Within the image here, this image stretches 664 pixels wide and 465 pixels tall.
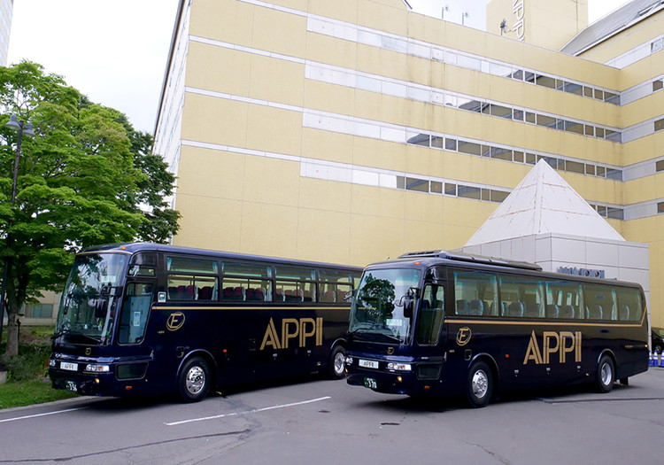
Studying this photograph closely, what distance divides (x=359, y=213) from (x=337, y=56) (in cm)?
884

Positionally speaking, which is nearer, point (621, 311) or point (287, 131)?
point (621, 311)

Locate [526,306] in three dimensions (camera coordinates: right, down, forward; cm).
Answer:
(468, 177, 1365)

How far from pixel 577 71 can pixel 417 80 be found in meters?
13.3

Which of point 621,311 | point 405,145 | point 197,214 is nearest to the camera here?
point 621,311

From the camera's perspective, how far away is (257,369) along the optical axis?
45.9 feet

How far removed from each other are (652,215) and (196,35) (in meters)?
30.8

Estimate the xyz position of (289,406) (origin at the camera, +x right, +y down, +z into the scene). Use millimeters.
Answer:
(-881, 3656, 11891)

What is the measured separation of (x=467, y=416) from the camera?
1102 cm

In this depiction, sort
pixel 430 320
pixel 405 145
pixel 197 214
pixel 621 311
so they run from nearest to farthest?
pixel 430 320 → pixel 621 311 → pixel 197 214 → pixel 405 145

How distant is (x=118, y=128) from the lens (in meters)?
18.4

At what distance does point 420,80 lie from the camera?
111ft

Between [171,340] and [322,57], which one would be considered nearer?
[171,340]

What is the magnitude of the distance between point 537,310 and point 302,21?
22510 millimetres

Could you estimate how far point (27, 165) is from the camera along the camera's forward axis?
56.3ft

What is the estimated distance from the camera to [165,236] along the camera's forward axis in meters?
25.5

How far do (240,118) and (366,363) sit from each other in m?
19.8

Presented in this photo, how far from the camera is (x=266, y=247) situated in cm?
2870

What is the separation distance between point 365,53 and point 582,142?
56.1ft

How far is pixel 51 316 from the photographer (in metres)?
45.0

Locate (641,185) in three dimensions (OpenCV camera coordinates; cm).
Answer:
(2102, -319, 3853)

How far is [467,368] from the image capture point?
1197 centimetres

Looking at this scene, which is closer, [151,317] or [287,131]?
[151,317]
